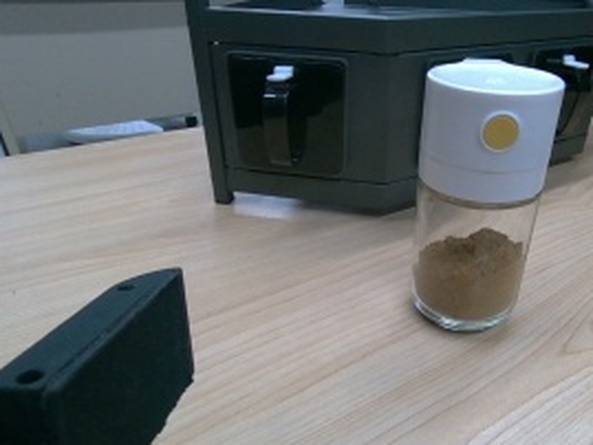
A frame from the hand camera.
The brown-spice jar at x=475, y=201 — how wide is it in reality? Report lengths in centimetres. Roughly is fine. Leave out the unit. 6
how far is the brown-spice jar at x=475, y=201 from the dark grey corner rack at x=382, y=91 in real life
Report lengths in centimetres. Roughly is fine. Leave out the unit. 15
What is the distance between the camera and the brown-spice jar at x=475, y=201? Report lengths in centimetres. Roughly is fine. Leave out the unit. 23
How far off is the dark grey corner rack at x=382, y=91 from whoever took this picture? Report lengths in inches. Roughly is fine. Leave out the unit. 13
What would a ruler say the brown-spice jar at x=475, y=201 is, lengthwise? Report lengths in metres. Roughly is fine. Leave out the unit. 0.14
